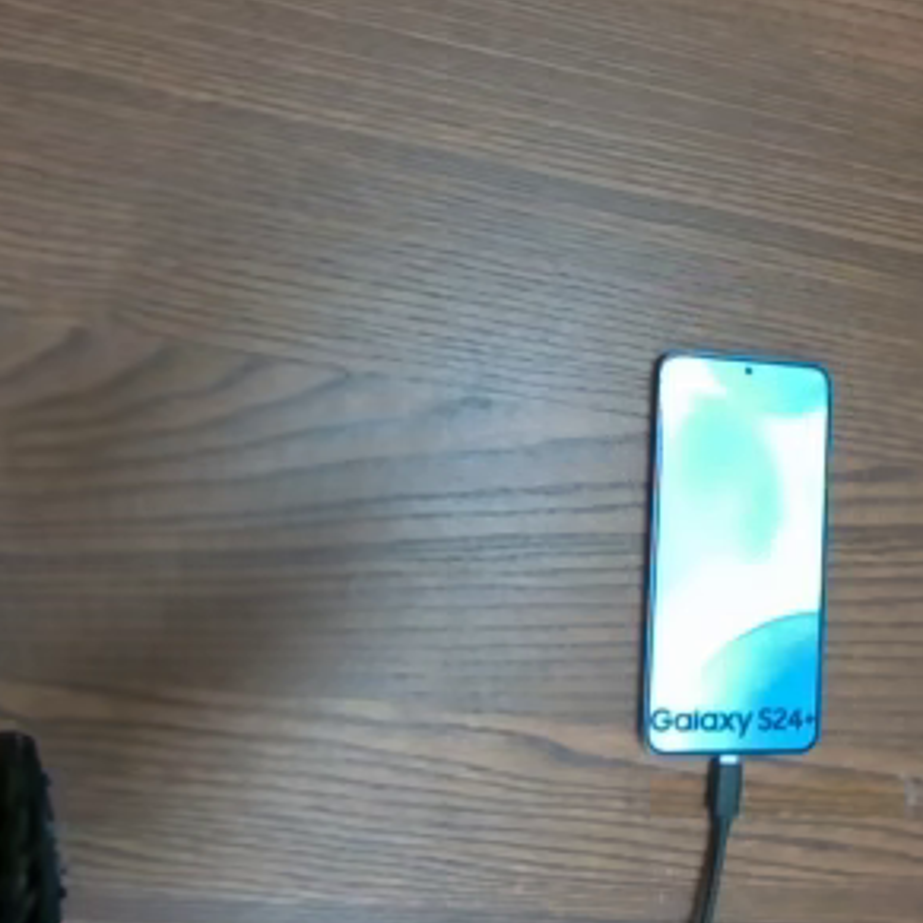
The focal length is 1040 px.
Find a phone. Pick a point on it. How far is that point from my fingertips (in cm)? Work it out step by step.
Where the fingertips would meet: pixel (540, 792), depth ≈ 9.5 cm
Phone: pixel (743, 407), depth ≈ 41.5 cm
Forward = object depth - fingertip depth = 41.5 - 9.5 = 32.0 cm
Right of the fingertips ≈ 7.9 cm
Down from the fingertips ≈ -4.2 cm
Total distance = √(forward² + right² + down²) = √(32.0² + 7.9² + (-4.2)²) = 33.2 cm
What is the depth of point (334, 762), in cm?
37.5
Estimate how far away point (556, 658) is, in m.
0.398
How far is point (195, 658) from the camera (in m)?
0.364
